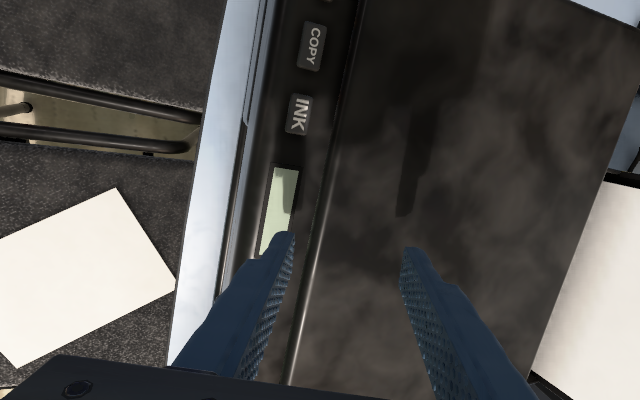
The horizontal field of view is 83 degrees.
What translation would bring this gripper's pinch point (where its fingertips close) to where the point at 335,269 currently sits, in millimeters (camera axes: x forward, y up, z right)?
(39, -13, -5)

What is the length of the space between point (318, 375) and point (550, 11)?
29.3 centimetres

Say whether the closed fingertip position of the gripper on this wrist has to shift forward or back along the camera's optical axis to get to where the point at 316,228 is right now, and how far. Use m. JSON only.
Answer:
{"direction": "forward", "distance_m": 0.030}

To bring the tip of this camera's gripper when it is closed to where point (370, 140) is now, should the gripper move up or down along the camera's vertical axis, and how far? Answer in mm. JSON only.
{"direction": "up", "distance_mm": 70}

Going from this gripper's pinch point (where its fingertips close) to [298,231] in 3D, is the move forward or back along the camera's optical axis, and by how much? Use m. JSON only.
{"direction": "forward", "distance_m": 0.044}

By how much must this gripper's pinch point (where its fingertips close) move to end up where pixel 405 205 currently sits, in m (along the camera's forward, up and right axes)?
(0.041, 0.030, 0.043)

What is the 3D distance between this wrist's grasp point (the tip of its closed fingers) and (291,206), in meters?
0.057

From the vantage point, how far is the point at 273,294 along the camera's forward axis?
139 millimetres

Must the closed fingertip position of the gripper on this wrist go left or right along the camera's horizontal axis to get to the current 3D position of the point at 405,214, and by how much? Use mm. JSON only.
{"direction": "right", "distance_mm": 43}

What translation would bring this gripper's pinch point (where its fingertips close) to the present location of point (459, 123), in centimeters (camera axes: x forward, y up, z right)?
(3.5, 8.4, 7.7)

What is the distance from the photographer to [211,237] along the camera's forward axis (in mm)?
379

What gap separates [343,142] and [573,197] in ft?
0.650

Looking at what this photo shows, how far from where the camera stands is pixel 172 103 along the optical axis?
0.597 m

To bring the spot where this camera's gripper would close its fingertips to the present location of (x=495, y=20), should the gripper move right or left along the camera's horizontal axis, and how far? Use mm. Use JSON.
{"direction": "right", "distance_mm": 95}

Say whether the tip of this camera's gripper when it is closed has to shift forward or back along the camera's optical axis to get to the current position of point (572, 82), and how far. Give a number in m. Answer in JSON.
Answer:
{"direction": "forward", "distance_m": 0.051}

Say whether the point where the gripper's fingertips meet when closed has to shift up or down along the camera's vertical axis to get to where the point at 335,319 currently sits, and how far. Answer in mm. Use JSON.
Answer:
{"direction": "down", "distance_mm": 50}

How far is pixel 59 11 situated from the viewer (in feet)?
1.702

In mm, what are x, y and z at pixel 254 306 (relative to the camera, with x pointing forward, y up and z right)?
(122, -36, -22)

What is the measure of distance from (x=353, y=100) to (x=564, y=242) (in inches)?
8.56

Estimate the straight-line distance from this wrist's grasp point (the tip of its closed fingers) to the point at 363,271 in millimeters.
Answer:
50
